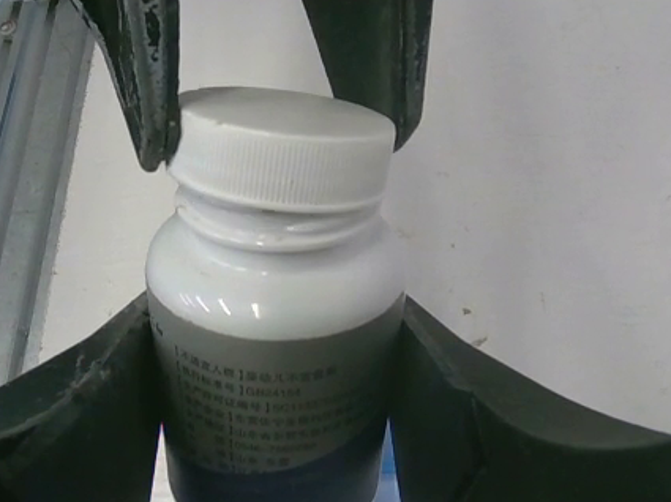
i need the depth for point (333, 125)
a. 103 millimeters
b. 216 millimeters
a
What's the as-the-crow-flies distance from point (499, 265) to point (542, 210)?
a. 70 millimeters
b. 38 millimeters
b
Give me the depth of point (280, 139).
a. 95 millimeters
b. 198 millimeters
a
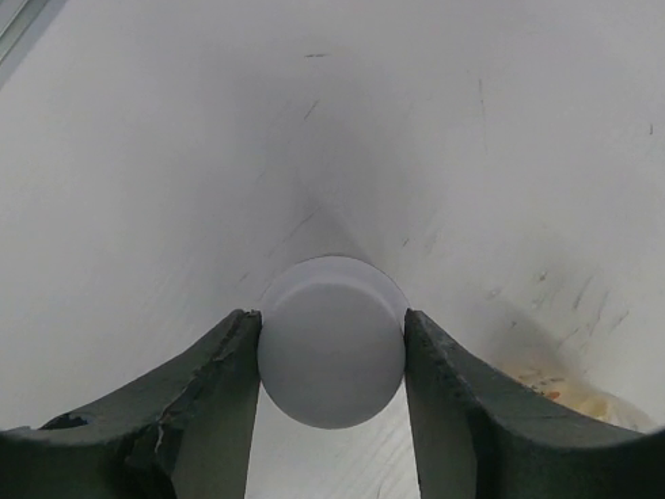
i need the depth for point (474, 220)
a. 236 millimeters
b. 402 millimeters
a
What's the as-the-crow-flies distance from point (474, 220) to point (341, 208)?
a. 59 millimeters
b. 112 millimeters
a
Give me the depth of point (152, 242).
a. 234 millimeters
b. 515 millimeters
c. 1132 millimeters
d. 2489 millimeters
a
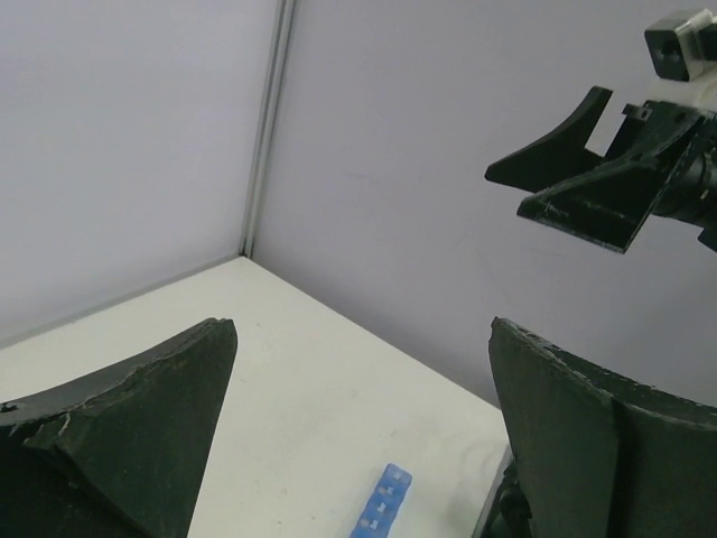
i need the depth for point (453, 167)
a. 793 millimeters
b. 457 millimeters
a
What's the as-the-crow-flies distance from point (633, 453) to point (537, 429)?
a. 39 millimeters
b. 26 millimeters
a
Give me the depth of point (89, 26).
a. 1721 millimeters
b. 1009 millimeters
c. 591 millimeters
c
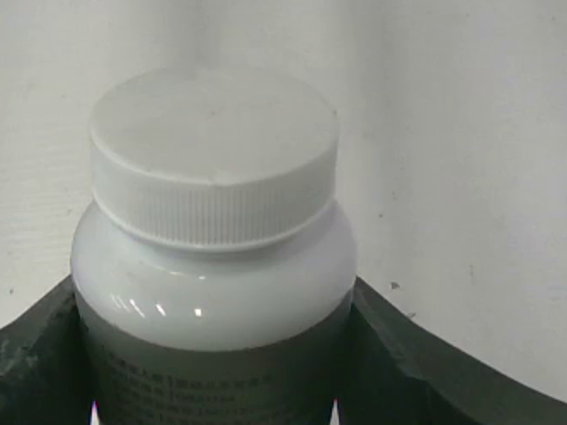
i need the depth for point (378, 113)
a. 347 millimeters
b. 556 millimeters
c. 216 millimeters
a
What's the as-the-crow-flies distance from point (11, 72) to point (559, 395)?
a. 194 millimeters
b. 116 millimeters
c. 544 millimeters
d. 325 millimeters
d
Give me the depth of point (429, 46).
a. 357 millimeters
b. 219 millimeters
c. 581 millimeters
d. 946 millimeters
a
